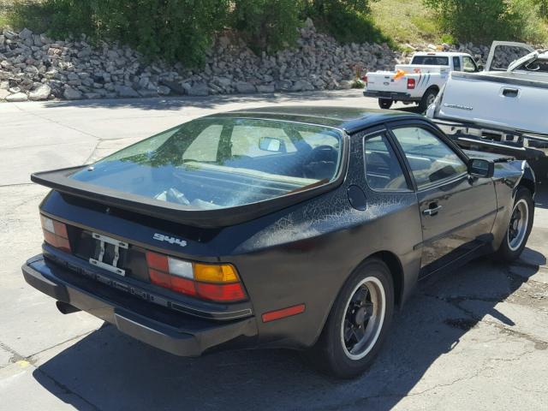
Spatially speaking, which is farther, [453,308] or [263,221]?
[453,308]

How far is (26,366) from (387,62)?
28.7m

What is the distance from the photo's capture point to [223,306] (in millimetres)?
2918

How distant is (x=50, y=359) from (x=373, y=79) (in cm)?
1615

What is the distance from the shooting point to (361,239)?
11.3 ft

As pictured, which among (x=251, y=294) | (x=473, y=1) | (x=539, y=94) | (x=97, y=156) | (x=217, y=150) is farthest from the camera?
(x=473, y=1)

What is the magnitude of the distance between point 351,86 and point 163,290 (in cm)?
2499

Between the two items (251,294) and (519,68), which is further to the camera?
(519,68)

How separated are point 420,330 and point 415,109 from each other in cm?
1691

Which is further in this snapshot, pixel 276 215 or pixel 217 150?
pixel 217 150

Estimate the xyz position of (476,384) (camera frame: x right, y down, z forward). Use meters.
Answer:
(1.20, 1.07, 3.58)

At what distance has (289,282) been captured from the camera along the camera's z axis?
3.07 m

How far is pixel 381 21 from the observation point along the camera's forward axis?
3447 centimetres

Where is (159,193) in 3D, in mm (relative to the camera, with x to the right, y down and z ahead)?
(-648, -66, 3418)

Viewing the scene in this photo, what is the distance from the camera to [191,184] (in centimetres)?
351

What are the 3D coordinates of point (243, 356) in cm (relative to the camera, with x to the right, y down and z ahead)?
(-20, 97, 388)

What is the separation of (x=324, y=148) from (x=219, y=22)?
23.7m

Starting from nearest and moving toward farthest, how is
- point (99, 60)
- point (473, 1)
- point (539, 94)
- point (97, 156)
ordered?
1. point (539, 94)
2. point (97, 156)
3. point (99, 60)
4. point (473, 1)

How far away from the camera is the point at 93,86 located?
21.1 metres

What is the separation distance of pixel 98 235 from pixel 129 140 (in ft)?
29.8

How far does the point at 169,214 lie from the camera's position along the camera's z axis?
2.97 meters

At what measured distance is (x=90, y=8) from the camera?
23109mm

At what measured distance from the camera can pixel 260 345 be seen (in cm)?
306
